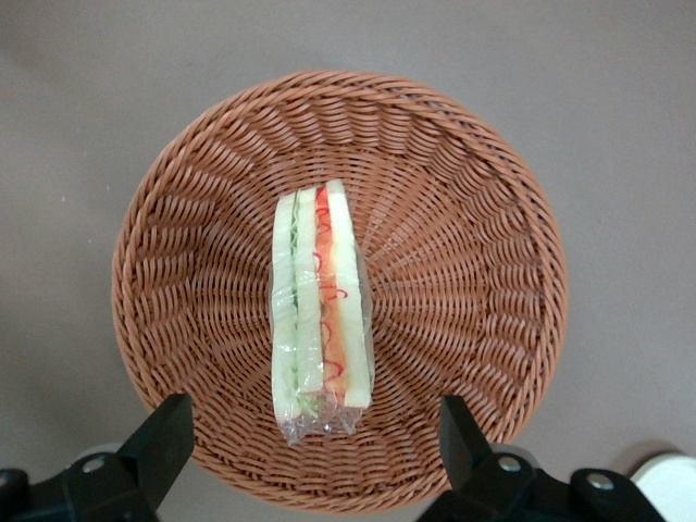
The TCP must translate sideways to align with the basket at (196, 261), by 10.1cm to the left.
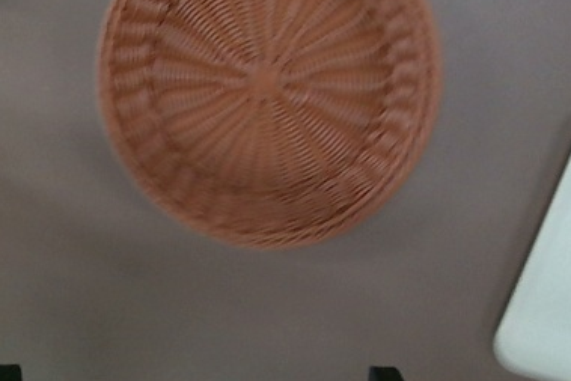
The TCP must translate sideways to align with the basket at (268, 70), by 3.7cm to the right.
